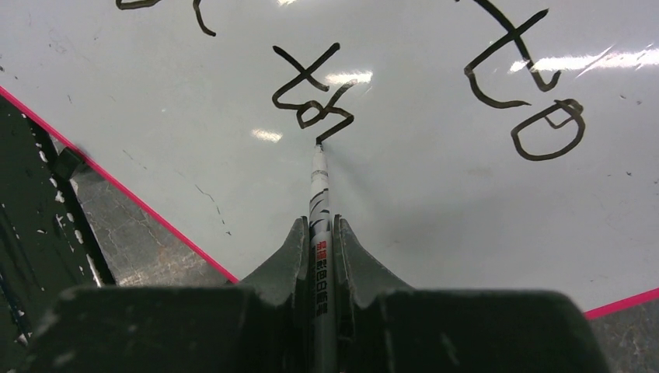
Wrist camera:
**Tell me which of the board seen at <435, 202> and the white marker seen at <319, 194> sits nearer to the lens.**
white marker

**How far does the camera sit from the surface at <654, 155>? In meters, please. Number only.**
0.150

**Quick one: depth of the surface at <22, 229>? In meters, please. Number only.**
0.255

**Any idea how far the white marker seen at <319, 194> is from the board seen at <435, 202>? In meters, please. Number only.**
0.076

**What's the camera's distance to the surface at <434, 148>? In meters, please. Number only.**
0.174

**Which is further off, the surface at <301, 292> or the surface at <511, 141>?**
surface at <511, 141>

